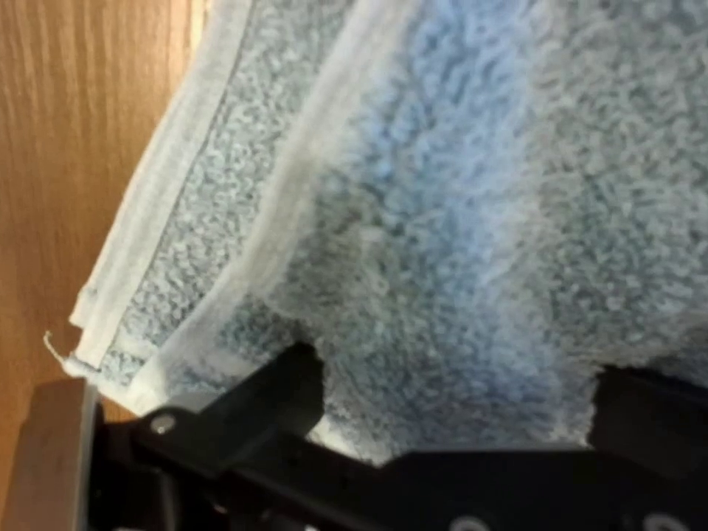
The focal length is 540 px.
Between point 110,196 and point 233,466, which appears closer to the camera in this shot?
point 233,466

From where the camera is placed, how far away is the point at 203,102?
4.50 inches

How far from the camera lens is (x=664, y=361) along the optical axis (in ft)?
0.382

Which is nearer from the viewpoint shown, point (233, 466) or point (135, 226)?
point (233, 466)

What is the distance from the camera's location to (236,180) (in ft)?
0.391

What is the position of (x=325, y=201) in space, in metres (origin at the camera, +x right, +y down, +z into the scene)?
(-0.006, -0.013, 0.112)

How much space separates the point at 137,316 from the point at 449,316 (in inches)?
3.14

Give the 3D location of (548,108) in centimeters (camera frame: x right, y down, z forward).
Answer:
(3.6, -2.9, 10.1)

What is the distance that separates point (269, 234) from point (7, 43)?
0.071 meters

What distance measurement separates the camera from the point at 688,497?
0.241 feet

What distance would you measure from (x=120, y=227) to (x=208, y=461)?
0.231 feet

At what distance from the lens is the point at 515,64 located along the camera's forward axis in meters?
0.098

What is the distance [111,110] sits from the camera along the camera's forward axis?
0.122 metres

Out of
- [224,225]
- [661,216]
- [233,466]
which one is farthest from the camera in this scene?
[224,225]

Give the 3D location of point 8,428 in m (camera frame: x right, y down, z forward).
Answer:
(-0.119, 0.056, 0.185)

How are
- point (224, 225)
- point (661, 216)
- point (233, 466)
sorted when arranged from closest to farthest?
1. point (233, 466)
2. point (661, 216)
3. point (224, 225)

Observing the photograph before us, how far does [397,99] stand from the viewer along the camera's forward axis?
10.0 cm

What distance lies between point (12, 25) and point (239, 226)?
0.064 meters

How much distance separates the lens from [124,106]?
0.122m

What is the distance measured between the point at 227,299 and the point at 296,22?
0.064 metres

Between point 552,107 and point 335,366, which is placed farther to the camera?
point 335,366

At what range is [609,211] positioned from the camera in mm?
105
